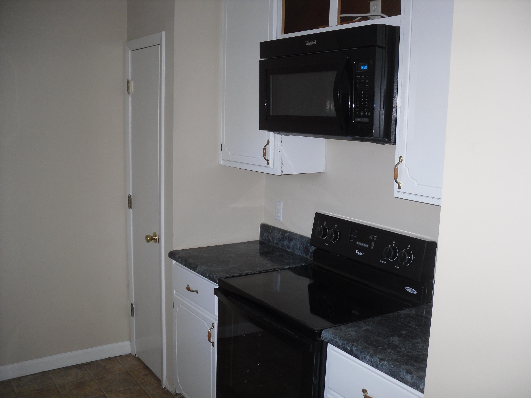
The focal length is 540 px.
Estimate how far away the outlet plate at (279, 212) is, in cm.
322.2
